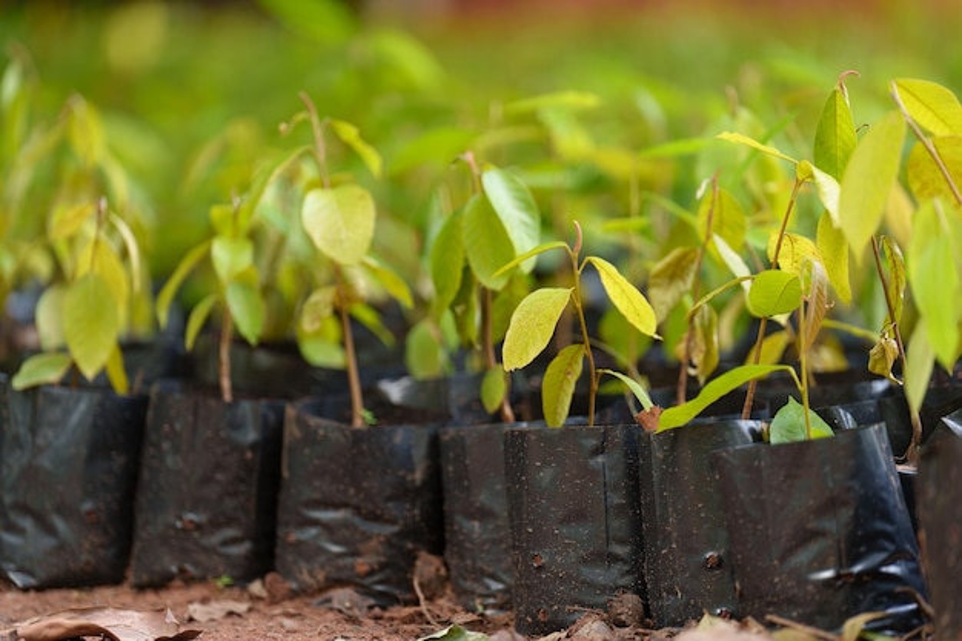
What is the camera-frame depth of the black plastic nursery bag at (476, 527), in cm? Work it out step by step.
Opposite edges: (474, 424), (481, 605)
Real size across the line of sight ≈ 13.3 cm
Apparent size = √((481 - 474)² + (605 - 424)²) = 181 px
Focal length ≈ 2890 px
Distance from the camera = focal length · real size / apparent size = 2890 · 13.3 / 181 = 212.4 cm
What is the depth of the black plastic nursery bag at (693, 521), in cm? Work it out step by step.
Opposite edges: (697, 420), (697, 620)
Real size across the line of sight ≈ 13.7 cm
Apparent size = 620 - 420 = 200 px
Distance from the camera = focal length · real size / apparent size = 2890 · 13.7 / 200 = 198.0 cm
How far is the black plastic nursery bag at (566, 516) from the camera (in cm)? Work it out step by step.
Opposite edges: (543, 425), (553, 631)
Real size across the line of sight ≈ 14.6 cm
Apparent size = √((553 - 543)² + (631 - 425)²) = 206 px
Distance from the camera = focal length · real size / apparent size = 2890 · 14.6 / 206 = 204.8 cm
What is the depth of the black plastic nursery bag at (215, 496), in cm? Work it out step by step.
Opposite edges: (165, 379), (165, 584)
Real size across the line of sight ≈ 15.8 cm
Apparent size = 584 - 379 = 205 px
Distance from the camera = focal length · real size / apparent size = 2890 · 15.8 / 205 = 222.7 cm
